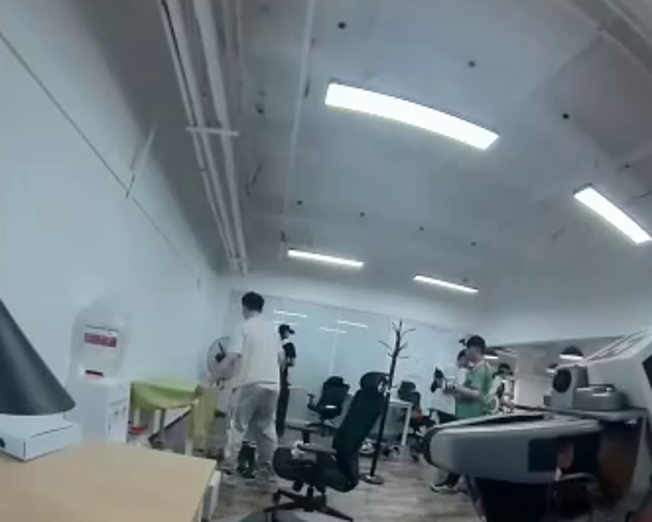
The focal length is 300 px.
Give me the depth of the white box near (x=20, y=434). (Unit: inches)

15.8 inches.

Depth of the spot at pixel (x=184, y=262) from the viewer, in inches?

131.9 inches.

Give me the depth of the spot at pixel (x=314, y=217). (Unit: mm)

5391 millimetres.

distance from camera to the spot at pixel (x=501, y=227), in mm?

4726 millimetres.

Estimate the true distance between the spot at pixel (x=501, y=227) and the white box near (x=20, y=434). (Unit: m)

5.661 metres.

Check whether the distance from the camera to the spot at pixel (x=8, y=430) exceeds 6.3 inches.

Yes.

